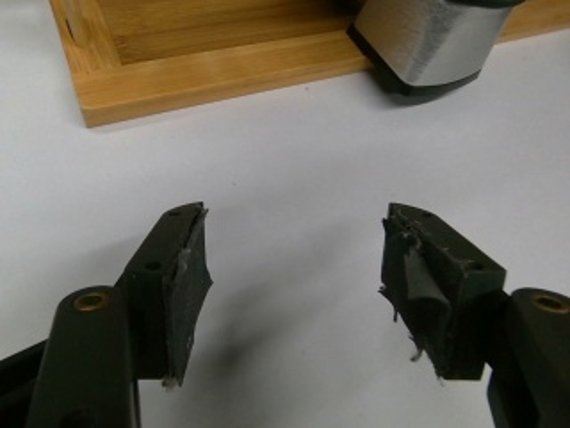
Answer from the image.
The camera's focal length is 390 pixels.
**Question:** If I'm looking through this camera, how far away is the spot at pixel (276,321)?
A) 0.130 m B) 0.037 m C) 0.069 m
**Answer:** A)

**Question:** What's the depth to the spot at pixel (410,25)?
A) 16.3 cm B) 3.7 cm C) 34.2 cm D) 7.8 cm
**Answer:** A)

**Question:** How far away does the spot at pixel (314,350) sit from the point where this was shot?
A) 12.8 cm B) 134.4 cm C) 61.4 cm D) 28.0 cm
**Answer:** A)

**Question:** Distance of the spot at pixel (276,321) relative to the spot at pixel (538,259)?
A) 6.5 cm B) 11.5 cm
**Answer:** B)

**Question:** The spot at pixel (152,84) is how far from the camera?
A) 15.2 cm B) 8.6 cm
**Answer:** A)

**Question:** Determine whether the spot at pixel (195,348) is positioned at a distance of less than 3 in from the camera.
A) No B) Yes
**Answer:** A)

